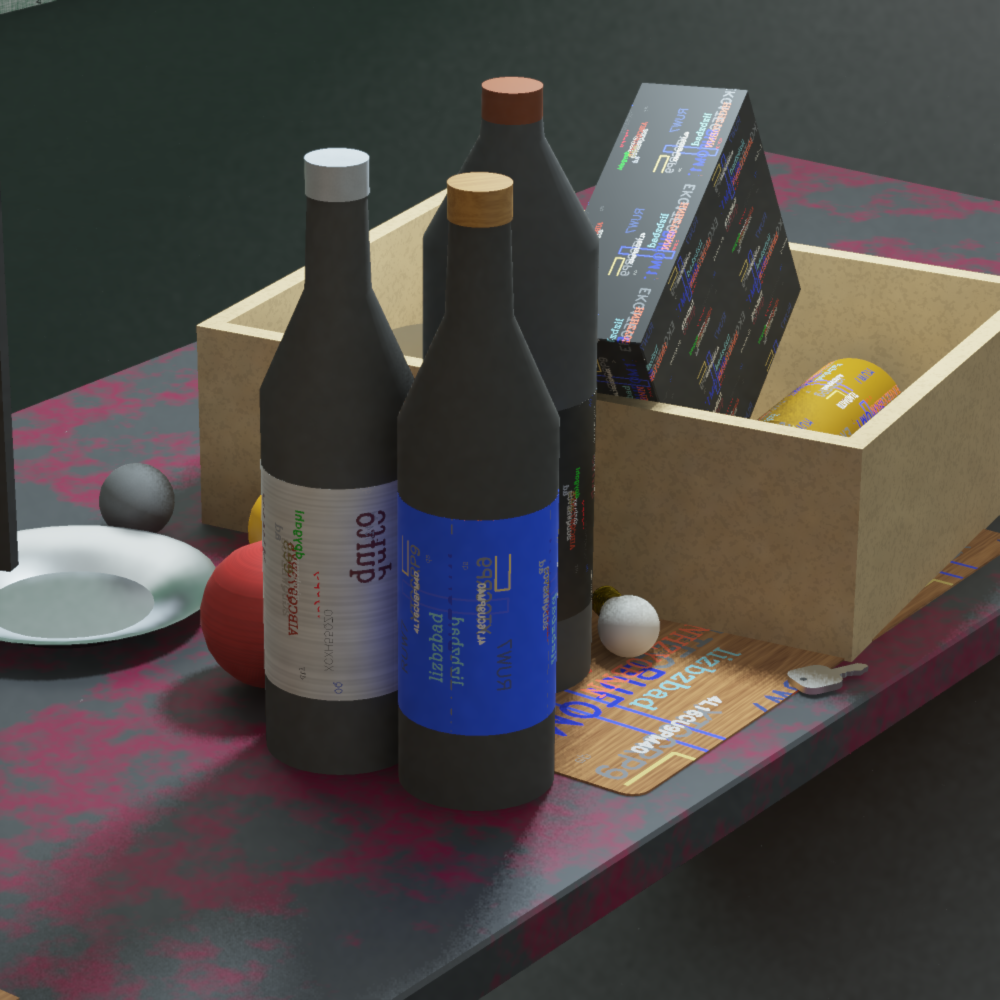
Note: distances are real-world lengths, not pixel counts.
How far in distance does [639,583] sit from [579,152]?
332.6 cm

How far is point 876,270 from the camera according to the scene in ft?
6.700

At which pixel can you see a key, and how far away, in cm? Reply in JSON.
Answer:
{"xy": [822, 677], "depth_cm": 177.4}

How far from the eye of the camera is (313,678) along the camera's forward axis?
1657 mm

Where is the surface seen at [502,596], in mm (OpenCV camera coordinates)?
(1, 45, 1600)

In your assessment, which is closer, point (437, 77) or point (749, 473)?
point (749, 473)

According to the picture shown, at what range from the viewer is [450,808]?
5.388 feet

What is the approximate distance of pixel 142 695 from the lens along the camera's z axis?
1.759 m

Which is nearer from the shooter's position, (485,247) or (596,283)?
(485,247)

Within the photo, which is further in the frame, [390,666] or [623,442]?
[623,442]

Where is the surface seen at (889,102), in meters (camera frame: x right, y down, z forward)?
(0.612, -0.624, 5.396)

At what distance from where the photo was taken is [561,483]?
1719 millimetres

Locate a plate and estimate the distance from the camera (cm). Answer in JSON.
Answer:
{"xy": [98, 585], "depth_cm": 187.9}

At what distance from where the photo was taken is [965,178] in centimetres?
501.8

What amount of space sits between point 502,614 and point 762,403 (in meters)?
0.541

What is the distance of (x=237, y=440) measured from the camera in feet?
6.367

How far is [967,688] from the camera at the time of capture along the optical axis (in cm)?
340.3

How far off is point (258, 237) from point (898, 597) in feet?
9.701

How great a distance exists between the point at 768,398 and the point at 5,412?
67.0 cm
